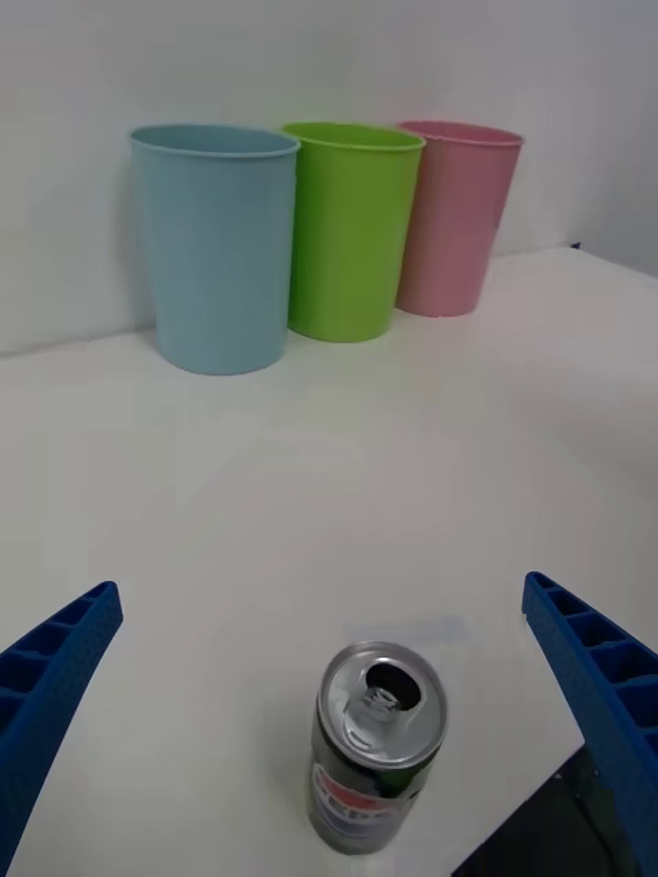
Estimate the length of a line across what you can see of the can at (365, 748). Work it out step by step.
True size: about 5.1 cm
Edges: (311, 741), (435, 757)
Apparent size = sqrt((435 - 311)^2 + (757 - 741)^2) = 125 px
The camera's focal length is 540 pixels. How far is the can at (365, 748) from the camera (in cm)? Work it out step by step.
Distance from the camera = focal length * true size / apparent size = 540 * 5.1 / 125 = 22.0 cm
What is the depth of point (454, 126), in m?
0.750
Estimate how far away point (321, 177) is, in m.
0.567
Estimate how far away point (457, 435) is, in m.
0.541
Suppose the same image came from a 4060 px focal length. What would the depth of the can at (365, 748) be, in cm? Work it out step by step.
Distance from the camera = focal length * true size / apparent size = 4060 * 5.1 / 125 = 165.6 cm
